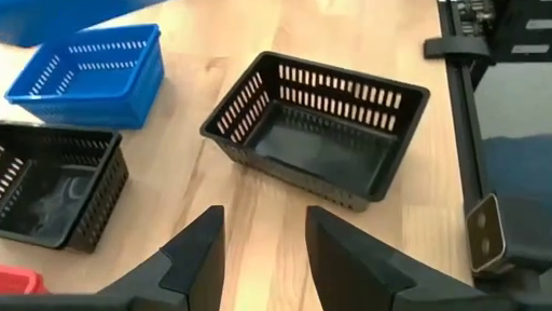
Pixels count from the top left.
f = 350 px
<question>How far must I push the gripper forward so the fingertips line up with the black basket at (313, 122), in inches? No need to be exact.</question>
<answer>9</answer>
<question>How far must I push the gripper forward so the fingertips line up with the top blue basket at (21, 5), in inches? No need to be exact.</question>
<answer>4</answer>
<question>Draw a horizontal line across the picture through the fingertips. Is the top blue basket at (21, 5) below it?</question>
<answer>no</answer>
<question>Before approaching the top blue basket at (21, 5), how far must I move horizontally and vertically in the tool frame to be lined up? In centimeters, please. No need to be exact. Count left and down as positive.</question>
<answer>+12, -7</answer>
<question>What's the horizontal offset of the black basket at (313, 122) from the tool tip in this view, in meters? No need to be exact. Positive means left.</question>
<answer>-0.07</answer>
